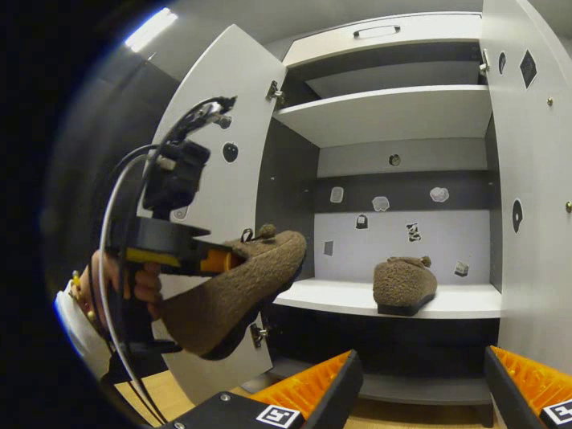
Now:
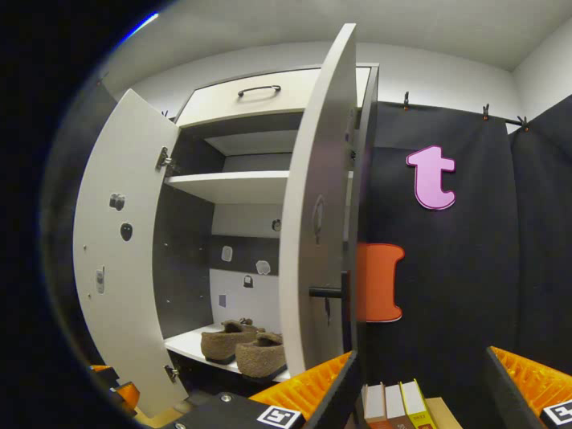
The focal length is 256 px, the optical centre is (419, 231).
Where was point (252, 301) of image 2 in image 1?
[366, 243]
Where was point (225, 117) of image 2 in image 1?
[341, 52]
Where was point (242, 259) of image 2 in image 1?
[354, 199]
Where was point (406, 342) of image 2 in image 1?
hidden
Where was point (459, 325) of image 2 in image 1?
out of view
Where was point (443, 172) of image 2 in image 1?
hidden
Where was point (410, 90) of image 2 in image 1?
hidden
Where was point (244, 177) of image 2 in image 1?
[382, 94]
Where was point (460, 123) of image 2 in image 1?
hidden
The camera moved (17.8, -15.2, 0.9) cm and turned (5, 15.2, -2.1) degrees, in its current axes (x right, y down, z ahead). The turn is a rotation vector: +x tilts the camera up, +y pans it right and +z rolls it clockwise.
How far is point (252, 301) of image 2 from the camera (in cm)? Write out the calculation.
Same point in image 1: (366, 243)
Lens distortion: too large to triangulate
Estimated depth ≈ 63.6 cm
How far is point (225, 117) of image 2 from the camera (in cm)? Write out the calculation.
Same point in image 1: (341, 52)
Lens distortion: too large to triangulate
Estimated depth ≈ 41.0 cm
